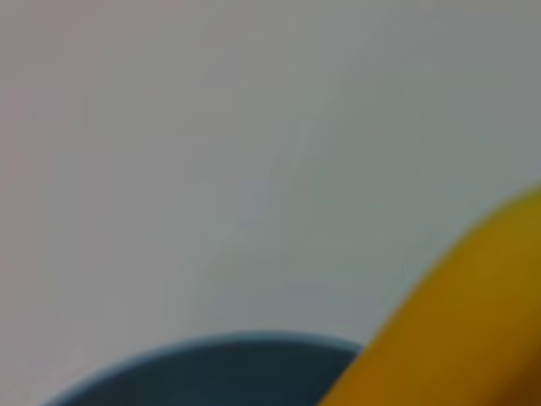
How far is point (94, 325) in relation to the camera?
33.2 centimetres

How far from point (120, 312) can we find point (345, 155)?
0.121m

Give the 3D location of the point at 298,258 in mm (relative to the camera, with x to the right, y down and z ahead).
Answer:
(11, 22, 342)

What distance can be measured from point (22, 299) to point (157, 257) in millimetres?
54

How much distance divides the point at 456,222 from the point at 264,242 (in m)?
0.078

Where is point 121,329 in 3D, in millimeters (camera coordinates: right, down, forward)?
(-56, 48, 329)

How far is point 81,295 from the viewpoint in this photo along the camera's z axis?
34.5cm

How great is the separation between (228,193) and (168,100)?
8.1 cm

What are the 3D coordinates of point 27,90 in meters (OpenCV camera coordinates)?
(-0.124, -0.057, 0.462)

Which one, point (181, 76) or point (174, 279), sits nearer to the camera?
point (174, 279)

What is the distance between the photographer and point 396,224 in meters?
0.347

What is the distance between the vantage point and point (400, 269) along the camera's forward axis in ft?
1.078

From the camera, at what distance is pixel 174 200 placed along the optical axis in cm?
38.0

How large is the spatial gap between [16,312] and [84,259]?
0.112 ft

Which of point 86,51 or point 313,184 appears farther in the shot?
point 86,51

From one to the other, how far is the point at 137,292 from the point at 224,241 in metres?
0.041

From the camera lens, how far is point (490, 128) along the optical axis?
0.382m

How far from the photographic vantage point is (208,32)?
0.478 metres

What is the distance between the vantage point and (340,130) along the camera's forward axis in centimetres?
39.8

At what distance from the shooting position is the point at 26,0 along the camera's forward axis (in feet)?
1.758

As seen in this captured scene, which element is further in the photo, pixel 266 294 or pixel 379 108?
pixel 379 108
